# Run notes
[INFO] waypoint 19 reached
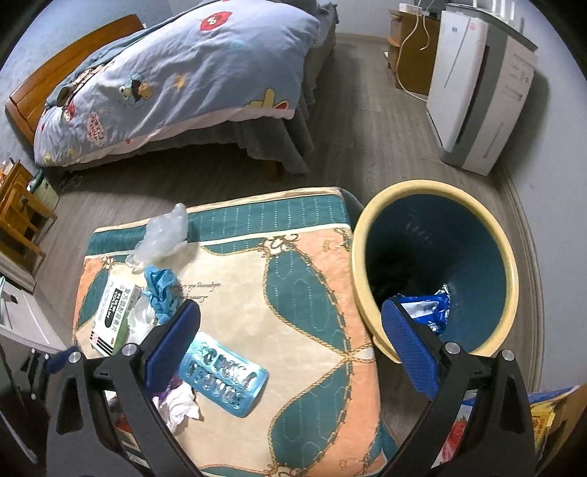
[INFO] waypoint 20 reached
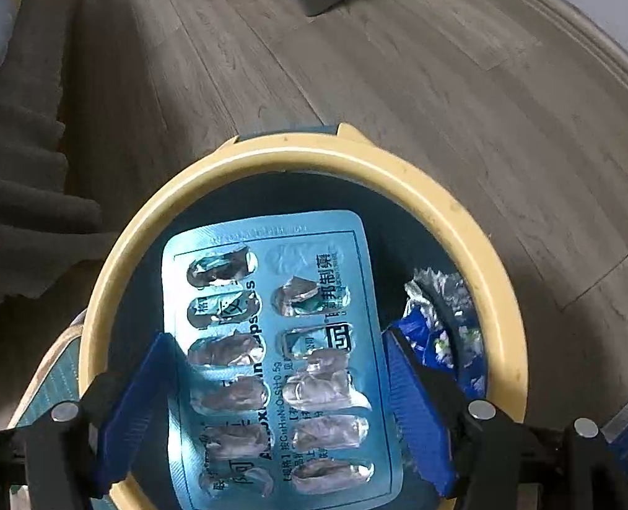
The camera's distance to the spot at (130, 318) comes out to 0.24 m.
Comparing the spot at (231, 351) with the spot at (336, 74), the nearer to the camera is the spot at (231, 351).
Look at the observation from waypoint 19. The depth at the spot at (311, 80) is 0.70 m.
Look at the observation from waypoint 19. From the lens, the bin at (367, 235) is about 0.25 m away.
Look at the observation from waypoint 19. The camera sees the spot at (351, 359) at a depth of 0.21 m.
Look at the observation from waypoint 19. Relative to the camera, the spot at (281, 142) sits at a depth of 0.51 m.
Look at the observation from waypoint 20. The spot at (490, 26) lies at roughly 0.46 m from the camera.
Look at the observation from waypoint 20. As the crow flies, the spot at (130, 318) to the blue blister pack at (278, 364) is 0.18 m.
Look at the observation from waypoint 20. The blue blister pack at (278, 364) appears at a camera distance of 0.10 m.
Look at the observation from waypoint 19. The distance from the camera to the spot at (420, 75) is 0.82 m.
